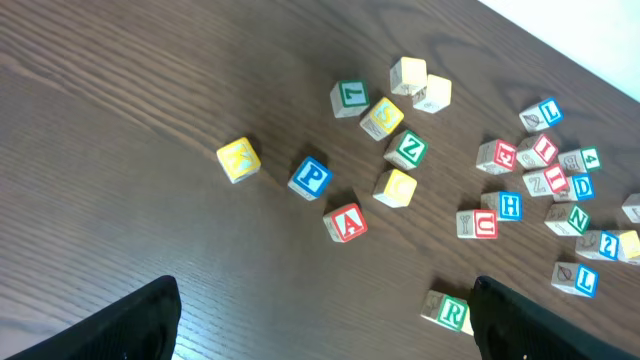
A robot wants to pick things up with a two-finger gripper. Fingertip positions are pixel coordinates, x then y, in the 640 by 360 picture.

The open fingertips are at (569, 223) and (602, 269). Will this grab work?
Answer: No

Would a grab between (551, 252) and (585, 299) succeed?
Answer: Yes

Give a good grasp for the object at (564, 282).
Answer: [[560, 296], [571, 259]]

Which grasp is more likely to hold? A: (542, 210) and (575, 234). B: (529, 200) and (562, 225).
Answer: A

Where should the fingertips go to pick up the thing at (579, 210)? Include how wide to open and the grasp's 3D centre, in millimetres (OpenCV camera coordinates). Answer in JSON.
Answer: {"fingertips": [[544, 200], [571, 241]], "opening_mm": 63, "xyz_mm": [299, 52, 408]}

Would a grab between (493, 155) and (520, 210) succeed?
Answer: No

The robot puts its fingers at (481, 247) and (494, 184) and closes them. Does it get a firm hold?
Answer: Yes

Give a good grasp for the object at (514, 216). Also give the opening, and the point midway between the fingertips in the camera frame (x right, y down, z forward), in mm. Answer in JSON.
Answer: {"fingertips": [[471, 187], [499, 237]], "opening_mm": 68, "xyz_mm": [193, 38, 382]}

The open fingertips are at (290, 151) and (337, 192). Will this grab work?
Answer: Yes

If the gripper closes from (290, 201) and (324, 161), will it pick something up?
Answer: Yes

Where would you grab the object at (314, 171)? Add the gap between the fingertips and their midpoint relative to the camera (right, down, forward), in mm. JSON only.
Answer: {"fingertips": [[286, 165], [327, 196]], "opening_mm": 53, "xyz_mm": [-15, 0, 333]}

